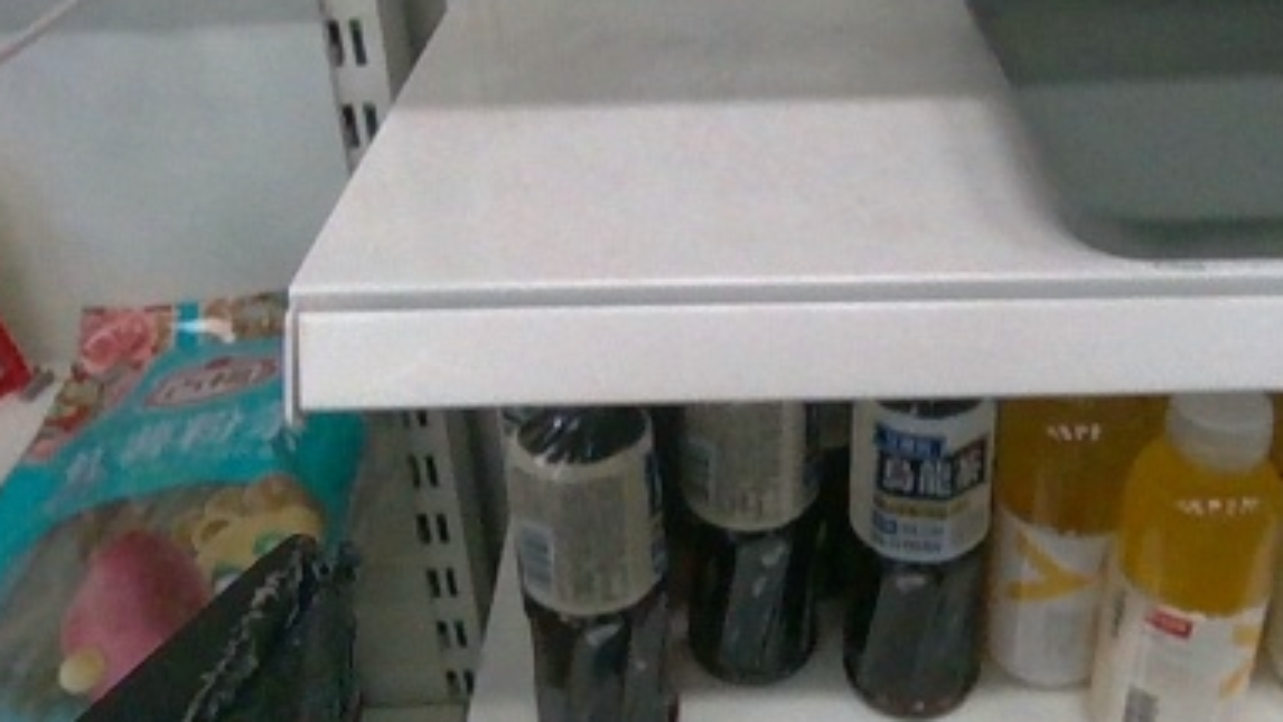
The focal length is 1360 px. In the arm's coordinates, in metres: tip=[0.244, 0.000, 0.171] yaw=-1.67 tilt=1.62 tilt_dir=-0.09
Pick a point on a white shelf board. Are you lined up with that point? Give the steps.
White shelf board: at (663, 172)
Where the gripper would land if lowered straight down: below the image
Offset right in the image ~ -0.044 m
Offset up in the image ~ 0.352 m
Image right, in the arm's axes = (cos(yaw), sin(yaw)) = (cos(-1.67), sin(-1.67)) = (-0.099, -0.995)
Image up, in the arm's axes = (-sin(yaw), cos(yaw)) = (0.995, -0.099)
Move = offset right * image right + offset up * image up = -0.044 * (-0.099, -0.995) + 0.352 * (0.995, -0.099) = (0.355, 0.009) m
Target = tip + move = (0.244, 0.000) + (0.355, 0.009) = (0.599, 0.009) m
Distance to move = sqrt(0.355**2 + 0.009**2) = 0.355 m
Lined up (within 0.02 m)? 0.355 >= 0.02, so no
